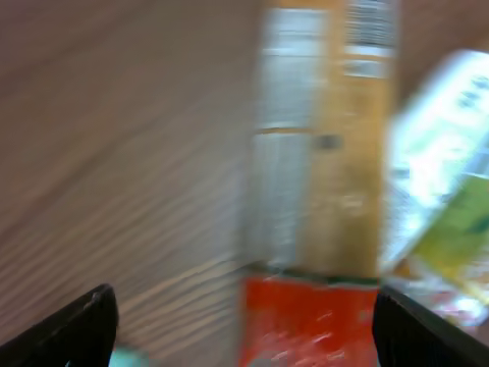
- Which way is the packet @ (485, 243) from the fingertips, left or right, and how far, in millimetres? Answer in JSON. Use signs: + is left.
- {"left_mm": -146}
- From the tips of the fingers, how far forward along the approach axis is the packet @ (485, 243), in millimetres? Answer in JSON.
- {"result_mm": 94}
